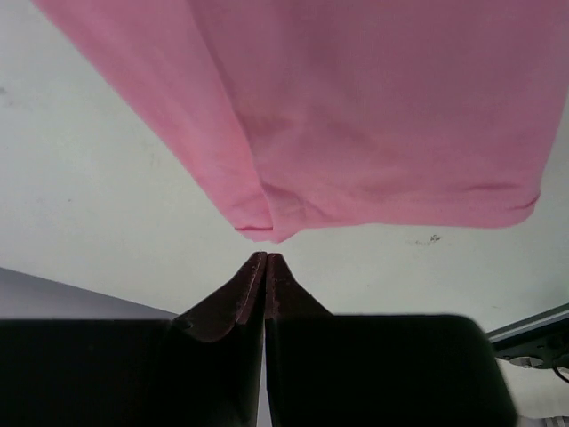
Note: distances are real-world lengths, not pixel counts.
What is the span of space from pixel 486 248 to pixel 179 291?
0.283 metres

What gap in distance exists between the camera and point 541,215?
0.636 ft

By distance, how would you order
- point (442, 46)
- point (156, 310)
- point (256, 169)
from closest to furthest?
point (442, 46), point (256, 169), point (156, 310)

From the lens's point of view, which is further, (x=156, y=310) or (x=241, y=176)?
(x=156, y=310)

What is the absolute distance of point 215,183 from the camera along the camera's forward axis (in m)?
0.215

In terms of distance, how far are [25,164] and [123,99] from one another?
0.109 meters

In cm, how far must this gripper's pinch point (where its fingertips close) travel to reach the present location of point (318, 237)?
10.1

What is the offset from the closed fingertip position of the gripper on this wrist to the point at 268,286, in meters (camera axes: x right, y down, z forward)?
(0.002, 0.003, -0.047)

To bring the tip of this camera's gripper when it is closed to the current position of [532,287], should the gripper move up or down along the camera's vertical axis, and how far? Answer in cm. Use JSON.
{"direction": "down", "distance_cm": 3.4}

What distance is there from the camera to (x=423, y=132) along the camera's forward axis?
0.162 meters

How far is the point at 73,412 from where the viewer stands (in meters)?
0.029

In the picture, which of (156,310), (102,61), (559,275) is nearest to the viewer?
(102,61)

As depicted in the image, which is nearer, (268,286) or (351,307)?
(268,286)

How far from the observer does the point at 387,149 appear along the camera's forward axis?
0.174 m

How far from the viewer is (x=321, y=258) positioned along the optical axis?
0.266 meters

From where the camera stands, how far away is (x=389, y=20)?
12.6 centimetres

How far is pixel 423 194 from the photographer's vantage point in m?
0.195

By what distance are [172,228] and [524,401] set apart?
521mm

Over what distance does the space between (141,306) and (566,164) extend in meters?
0.420

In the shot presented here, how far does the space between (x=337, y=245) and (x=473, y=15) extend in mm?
159

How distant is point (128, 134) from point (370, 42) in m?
0.135

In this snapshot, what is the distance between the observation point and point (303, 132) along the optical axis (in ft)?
0.570

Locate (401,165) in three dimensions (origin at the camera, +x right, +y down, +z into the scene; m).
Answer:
(0.063, -0.028, 0.181)

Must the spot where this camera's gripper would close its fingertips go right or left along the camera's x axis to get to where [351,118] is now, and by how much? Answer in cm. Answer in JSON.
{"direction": "right", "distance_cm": 3.9}

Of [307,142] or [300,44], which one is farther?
[307,142]

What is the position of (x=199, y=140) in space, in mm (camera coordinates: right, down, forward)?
(-44, -43, 188)

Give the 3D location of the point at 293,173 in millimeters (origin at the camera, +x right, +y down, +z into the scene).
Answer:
(7, -26, 198)
